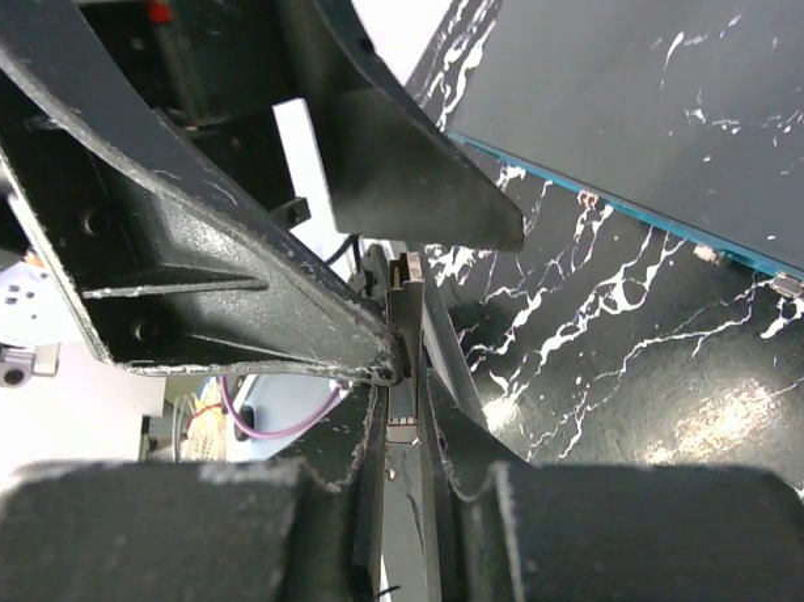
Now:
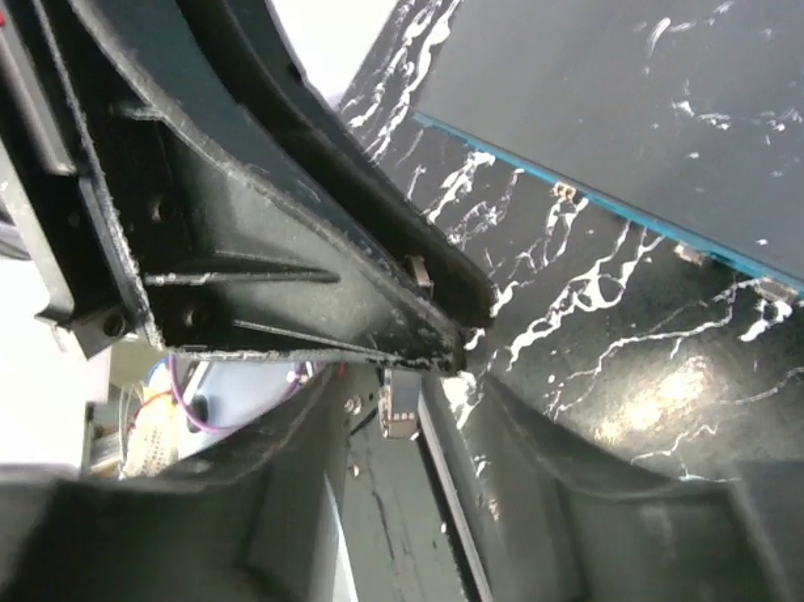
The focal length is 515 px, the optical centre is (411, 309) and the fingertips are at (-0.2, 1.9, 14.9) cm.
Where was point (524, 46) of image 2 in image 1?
[549, 64]
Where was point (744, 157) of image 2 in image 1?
[753, 159]
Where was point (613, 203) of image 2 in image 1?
[632, 208]
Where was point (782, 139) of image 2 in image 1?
[788, 140]
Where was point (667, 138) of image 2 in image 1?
[681, 144]
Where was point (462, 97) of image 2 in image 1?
[493, 115]
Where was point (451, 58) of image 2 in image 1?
[482, 77]
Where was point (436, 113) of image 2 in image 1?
[469, 131]
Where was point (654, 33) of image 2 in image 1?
[668, 47]
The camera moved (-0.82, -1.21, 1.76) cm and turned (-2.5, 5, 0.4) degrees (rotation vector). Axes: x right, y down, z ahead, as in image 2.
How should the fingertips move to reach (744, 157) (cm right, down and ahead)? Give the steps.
Match in image 1: (753, 159)
Lens distortion: small
Without the rotation = (753, 159) rotated by (2.5, -5, -0.4) degrees = (695, 141)
Shift in x = 695 - 744 = -49 px
Pixels from centre = 695 - 411 = 284 px
Depth = (focal length * move right - pixels from centre * move ahead) / shift = (515 * (-0.82) - 284 * 1.76) / (-49) = (-422.3 - 499.84) / (-49) = -922.14 / (-49) = 18.8 cm
Right of the camera: about 12.4 cm
Down from the camera: about -5.6 cm
Offset = (right, down, depth) - fingertips = (12.4, -5.6, 18.8) - (-0.2, 1.9, 14.9) = (12.6, -7.5, 3.9) cm
Between the fingers? no
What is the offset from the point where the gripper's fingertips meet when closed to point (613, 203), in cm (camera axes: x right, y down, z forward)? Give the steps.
Match in image 1: (632, 208)
Lens distortion: small
Without the rotation = (632, 208) rotated by (2.5, -5, -0.4) degrees = (582, 187)
Shift in x = 582 - 613 = -31 px
Pixels from centre = 582 - 411 = 171 px
Depth = (focal length * move right - pixels from centre * move ahead) / shift = (515 * (-0.82) - 171 * 1.76) / (-31) = (-422.3 - 300.96) / (-31) = -723.26 / (-31) = 23.3 cm
Right of the camera = (x - centre x) * depth / focal length = (613 - 411) * 23.3 / 515 = 9.1 cm
Down from the camera = (y - centre y) * depth / focal length = (203 - 309) * 23.3 / 515 = -4.8 cm
Offset = (right, down, depth) - fingertips = (9.1, -4.8, 23.3) - (-0.2, 1.9, 14.9) = (9.3, -6.7, 8.4) cm
Between the fingers? no
